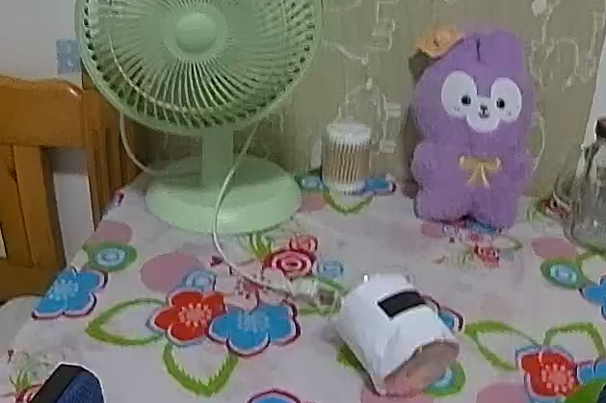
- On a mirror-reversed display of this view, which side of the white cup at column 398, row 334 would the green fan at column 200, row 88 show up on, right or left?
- Right
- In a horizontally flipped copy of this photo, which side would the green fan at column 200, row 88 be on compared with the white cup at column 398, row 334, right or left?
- Right
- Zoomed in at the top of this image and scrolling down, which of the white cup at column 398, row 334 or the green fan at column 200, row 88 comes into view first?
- The green fan
